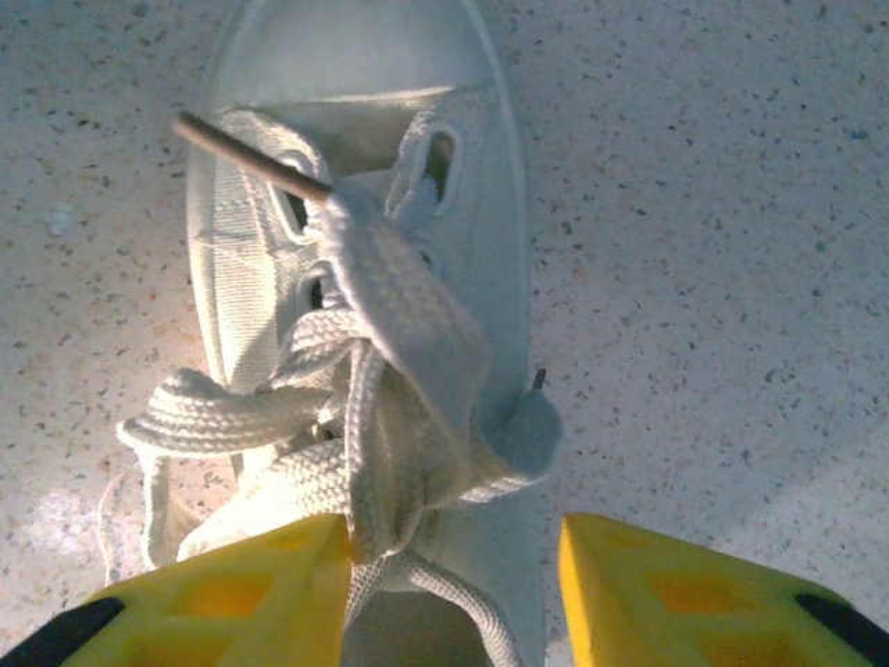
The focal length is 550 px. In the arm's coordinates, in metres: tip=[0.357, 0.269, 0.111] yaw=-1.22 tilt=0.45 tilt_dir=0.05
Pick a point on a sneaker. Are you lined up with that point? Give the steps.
Sneaker: pixel (366, 396)
Spot straight below the gripper: (440, 502)
Offset right in the picture ≈ -0.014 m
Offset up in the picture ≈ 0.024 m
Picture right, in the arm's axes = (cos(yaw), sin(yaw)) = (cos(-1.22), sin(-1.22)) = (0.344, -0.939)
Picture up, in the arm's axes = (-sin(yaw), cos(yaw)) = (0.939, 0.344)
Move = offset right × picture right + offset up × picture up = -0.014 × (0.344, -0.939) + 0.024 × (0.939, 0.344) = (0.018, 0.021) m
New position = tip + move = (0.357, 0.269) + (0.018, 0.021) = (0.375, 0.290) m
Distance to move = √(0.018² + 0.021²) = 0.028 m
Lined up (within 0.02 m)? 0.028 ≥ 0.02, so no
